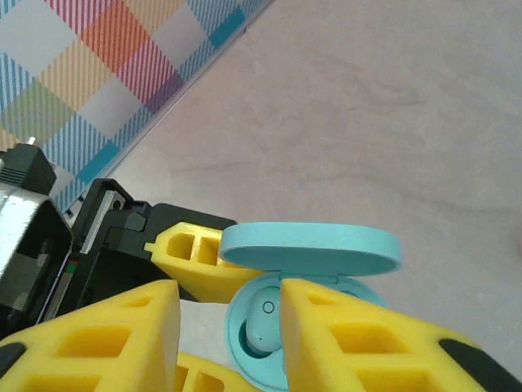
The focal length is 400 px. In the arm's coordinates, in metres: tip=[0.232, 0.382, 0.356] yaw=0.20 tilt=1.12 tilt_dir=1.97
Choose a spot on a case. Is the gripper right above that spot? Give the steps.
Case: pixel (302, 251)
Where the gripper would land: below the image
Error right in the image ≈ 0.013 m
Error up in the image ≈ 0.021 m
Image right, in the arm's axes = (cos(yaw), sin(yaw)) = (cos(0.20), sin(0.20)) = (0.980, 0.199)
Image up, in the arm's axes = (-sin(yaw), cos(yaw)) = (-0.199, 0.980)
Move = error right × image right + error up × image up = 0.013 × (0.980, 0.199) + 0.021 × (-0.199, 0.980) = (0.009, 0.023) m
New position = tip + move = (0.232, 0.382) + (0.009, 0.023) = (0.241, 0.405) m
Length of the move = √(0.009² + 0.023²) = 0.025 m
Lined up (within 0.02 m)? 0.025 ≥ 0.02, so no
